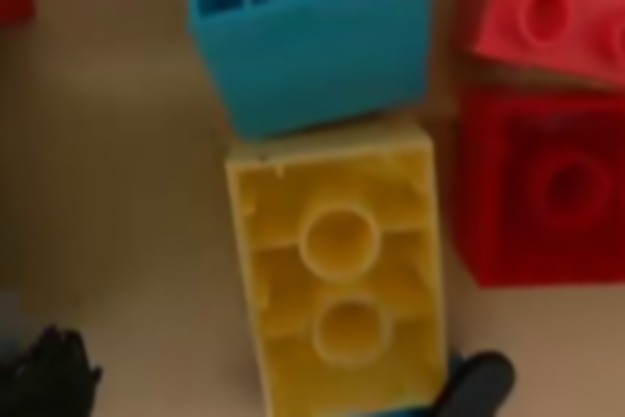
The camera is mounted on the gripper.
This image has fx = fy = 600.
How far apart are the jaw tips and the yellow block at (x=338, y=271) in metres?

0.016m

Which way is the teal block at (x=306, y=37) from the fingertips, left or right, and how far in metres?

Left 0.010m

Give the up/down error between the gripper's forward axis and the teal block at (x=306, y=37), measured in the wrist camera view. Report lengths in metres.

Up 0.049m

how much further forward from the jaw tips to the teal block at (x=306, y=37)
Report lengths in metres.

0.014m

